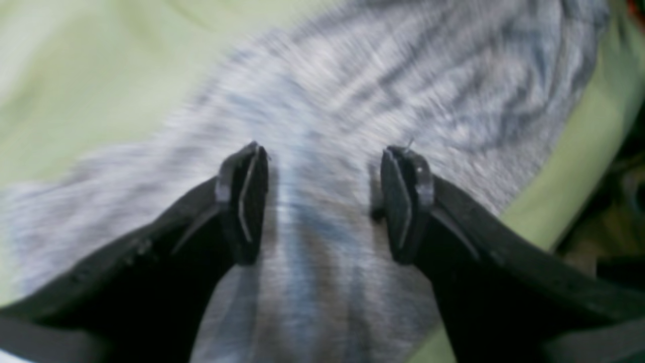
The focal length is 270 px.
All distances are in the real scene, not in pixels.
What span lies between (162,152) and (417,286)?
0.16 m

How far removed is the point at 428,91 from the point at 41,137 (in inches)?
9.33

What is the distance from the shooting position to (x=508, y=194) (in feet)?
0.55

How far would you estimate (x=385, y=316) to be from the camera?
0.473ft

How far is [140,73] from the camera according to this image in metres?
0.18

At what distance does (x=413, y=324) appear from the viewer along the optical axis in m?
0.14

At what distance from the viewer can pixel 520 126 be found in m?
0.17

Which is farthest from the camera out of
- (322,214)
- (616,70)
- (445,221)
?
(616,70)

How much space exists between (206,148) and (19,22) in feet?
0.54

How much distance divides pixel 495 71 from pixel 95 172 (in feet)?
0.82

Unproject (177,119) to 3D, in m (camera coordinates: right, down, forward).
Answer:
(-0.092, -0.040, 0.167)

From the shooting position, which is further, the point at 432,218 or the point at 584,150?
the point at 584,150

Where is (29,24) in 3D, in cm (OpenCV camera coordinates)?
(-20.2, -10.8, 18.0)

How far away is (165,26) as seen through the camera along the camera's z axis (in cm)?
18.9

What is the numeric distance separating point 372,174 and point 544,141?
12.2 cm

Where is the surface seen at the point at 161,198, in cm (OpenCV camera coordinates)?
(-9.2, 0.8, 15.1)

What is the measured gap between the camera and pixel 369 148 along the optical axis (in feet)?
0.52

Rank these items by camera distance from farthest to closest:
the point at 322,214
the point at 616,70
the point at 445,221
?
1. the point at 616,70
2. the point at 322,214
3. the point at 445,221

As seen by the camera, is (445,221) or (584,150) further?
(584,150)

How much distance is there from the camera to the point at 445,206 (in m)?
0.07

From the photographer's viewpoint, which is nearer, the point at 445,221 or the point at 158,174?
the point at 445,221

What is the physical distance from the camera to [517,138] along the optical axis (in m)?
0.17

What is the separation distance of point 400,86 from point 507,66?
0.08 metres
